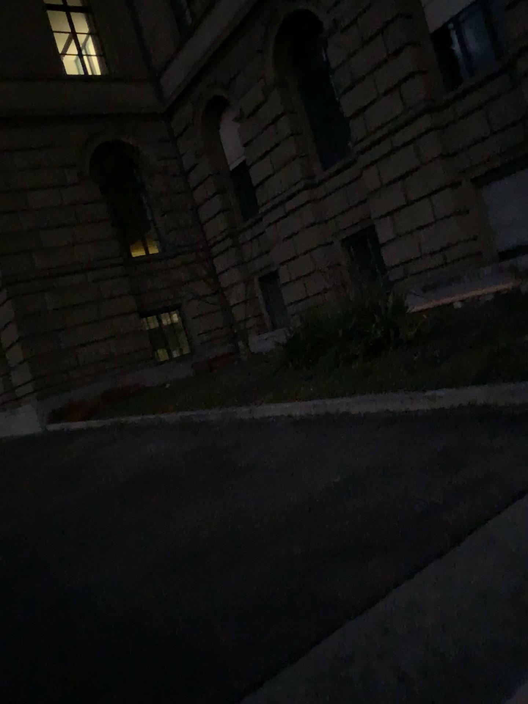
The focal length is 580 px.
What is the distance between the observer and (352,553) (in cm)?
222

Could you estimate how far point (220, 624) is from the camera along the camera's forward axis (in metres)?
1.96

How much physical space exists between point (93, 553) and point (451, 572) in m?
2.07

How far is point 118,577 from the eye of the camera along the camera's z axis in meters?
2.70

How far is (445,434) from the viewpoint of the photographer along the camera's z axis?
351cm

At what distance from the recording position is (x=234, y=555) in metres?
2.56

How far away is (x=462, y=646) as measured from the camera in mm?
1479

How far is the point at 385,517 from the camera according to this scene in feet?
8.16

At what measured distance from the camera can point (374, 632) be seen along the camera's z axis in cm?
165

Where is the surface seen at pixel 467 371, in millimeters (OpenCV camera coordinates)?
(1551, 203, 4410)

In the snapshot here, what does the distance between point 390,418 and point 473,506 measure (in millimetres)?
2122

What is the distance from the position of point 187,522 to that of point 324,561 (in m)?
1.24

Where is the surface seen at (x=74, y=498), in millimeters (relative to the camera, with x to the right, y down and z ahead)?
(-1548, 1260, 4789)

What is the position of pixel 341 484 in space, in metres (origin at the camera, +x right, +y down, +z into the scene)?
(0.42, 0.75, 3.14)

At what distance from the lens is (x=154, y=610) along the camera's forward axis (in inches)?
87.7
